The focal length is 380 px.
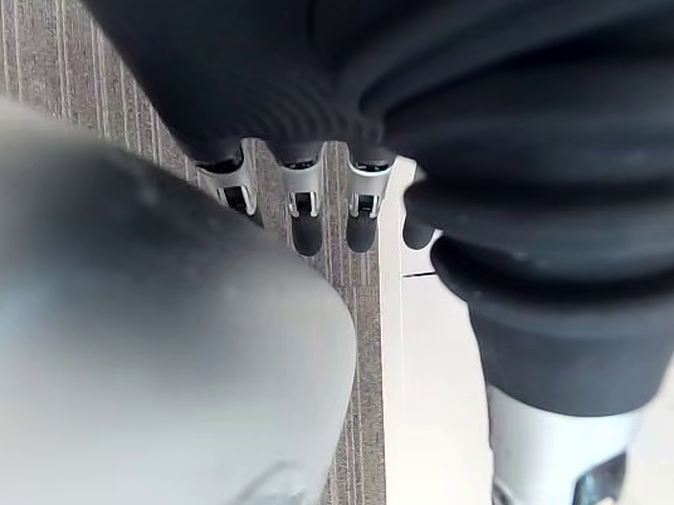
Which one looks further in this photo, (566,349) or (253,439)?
(253,439)

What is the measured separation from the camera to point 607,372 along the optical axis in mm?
52

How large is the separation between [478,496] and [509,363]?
1.492 ft

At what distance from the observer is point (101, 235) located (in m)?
0.10

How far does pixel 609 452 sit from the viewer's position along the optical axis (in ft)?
0.18

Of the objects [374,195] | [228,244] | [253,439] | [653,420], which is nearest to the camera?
[253,439]

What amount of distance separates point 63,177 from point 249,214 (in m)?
0.08

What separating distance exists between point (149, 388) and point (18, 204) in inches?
2.19

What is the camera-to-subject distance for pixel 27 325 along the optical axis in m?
0.08

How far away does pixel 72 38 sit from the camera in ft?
1.77

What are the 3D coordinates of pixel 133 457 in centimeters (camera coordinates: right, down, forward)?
(-4.2, 4.3, 8.0)

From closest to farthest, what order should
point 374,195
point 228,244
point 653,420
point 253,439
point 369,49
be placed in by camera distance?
point 369,49
point 253,439
point 228,244
point 374,195
point 653,420

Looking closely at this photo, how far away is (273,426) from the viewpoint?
0.10 meters

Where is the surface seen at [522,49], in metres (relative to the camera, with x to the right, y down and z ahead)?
(0.019, -0.021, 0.039)

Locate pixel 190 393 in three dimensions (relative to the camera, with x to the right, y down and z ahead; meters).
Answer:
(-0.035, 0.034, 0.092)

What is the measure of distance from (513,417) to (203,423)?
7.0 centimetres

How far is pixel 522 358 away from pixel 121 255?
0.313 ft

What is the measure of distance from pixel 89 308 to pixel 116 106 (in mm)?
554

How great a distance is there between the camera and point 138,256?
10.3 cm

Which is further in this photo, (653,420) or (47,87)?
(47,87)

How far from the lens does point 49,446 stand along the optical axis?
7.4 cm

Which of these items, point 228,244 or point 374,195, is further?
point 374,195

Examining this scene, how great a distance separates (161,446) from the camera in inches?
3.31
